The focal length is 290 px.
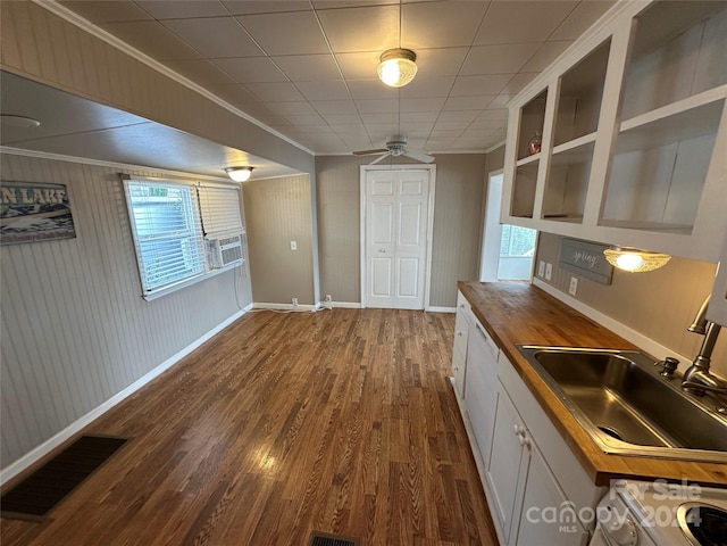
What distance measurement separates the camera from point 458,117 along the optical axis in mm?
2600

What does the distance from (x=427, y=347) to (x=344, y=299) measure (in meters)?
1.79

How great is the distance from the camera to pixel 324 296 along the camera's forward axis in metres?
4.92

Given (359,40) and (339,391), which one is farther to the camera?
(339,391)

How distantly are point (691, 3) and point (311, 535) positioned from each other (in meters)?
2.81

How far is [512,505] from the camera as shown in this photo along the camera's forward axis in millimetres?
1316

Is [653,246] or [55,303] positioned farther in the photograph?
[55,303]

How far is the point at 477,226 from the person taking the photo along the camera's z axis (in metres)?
4.34

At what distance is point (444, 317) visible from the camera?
14.8ft

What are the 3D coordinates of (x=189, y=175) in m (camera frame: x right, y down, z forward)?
(-2.03, -1.13, 3.37)

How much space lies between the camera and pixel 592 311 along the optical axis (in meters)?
1.83

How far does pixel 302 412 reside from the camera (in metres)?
2.45

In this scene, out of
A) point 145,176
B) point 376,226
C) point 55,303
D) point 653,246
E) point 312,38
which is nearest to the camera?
point 653,246

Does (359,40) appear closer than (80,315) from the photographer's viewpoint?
Yes

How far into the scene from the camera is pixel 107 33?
1294 millimetres

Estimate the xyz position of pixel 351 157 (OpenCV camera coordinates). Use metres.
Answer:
(-0.18, -1.73, 4.35)

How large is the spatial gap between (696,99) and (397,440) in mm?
2322

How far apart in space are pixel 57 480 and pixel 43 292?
123cm

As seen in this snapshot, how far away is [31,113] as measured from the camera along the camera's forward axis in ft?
4.25

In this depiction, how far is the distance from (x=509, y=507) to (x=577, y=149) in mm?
1801

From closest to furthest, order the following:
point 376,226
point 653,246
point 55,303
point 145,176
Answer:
1. point 653,246
2. point 55,303
3. point 145,176
4. point 376,226

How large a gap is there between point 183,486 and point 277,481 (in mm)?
580

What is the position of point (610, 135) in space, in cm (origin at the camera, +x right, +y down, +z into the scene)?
(104, -58, 122)
